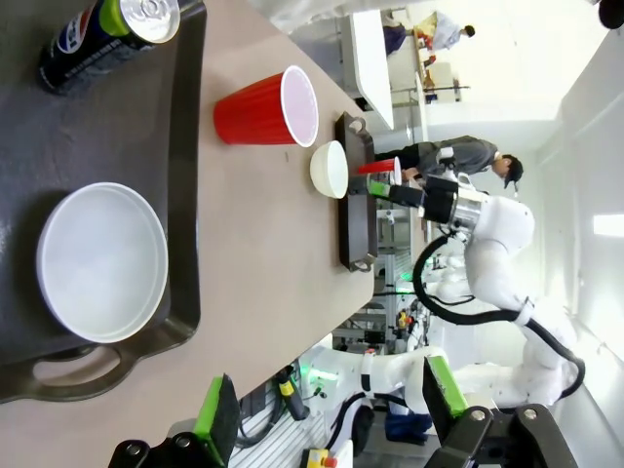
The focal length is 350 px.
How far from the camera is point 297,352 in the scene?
613 mm

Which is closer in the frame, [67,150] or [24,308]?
[24,308]

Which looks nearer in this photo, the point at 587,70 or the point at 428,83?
the point at 587,70

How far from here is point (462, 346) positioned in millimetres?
2320

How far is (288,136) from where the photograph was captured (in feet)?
1.240

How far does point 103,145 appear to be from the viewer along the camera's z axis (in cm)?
26.3

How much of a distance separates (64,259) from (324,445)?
1.127 meters

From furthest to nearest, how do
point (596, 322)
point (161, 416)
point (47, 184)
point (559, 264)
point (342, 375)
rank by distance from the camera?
point (559, 264) > point (596, 322) > point (342, 375) > point (161, 416) > point (47, 184)

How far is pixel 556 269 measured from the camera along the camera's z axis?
11.315 feet

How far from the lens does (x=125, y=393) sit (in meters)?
0.276

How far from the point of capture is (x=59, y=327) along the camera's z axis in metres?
0.221

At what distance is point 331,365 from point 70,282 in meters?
0.834

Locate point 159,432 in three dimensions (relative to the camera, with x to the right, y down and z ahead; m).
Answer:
(-0.159, 0.201, 0.307)

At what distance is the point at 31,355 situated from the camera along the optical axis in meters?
0.194

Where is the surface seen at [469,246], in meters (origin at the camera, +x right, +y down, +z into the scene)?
(0.317, 0.013, 0.664)

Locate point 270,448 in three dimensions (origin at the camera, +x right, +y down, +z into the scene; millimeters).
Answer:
(-102, 518, 771)

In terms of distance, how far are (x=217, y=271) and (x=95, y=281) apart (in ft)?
0.593

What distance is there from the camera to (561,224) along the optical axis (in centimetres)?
338.0

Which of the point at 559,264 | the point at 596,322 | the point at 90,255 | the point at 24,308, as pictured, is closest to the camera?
the point at 24,308

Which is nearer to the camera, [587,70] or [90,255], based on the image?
[90,255]

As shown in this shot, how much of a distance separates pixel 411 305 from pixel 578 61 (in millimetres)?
3247

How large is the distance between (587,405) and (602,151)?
2.263 metres
